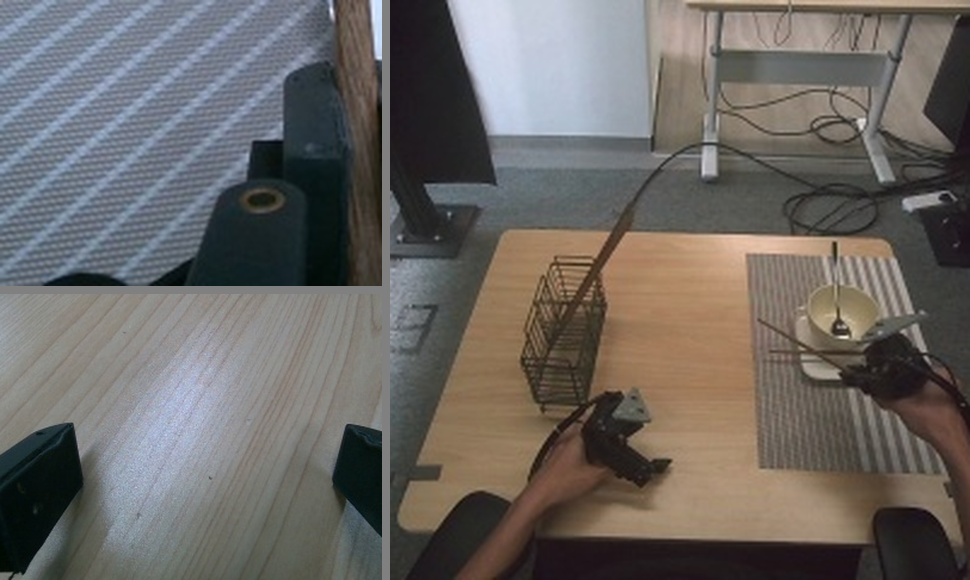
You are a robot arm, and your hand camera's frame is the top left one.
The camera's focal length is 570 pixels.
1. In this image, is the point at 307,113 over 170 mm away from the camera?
No
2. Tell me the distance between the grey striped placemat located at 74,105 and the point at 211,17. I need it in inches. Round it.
About 2 in
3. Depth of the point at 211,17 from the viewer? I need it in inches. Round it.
About 8 in
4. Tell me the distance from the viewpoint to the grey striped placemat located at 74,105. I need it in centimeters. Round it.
About 20 cm
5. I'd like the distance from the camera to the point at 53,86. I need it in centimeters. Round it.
About 20 cm
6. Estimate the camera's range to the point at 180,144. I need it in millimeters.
About 190 mm
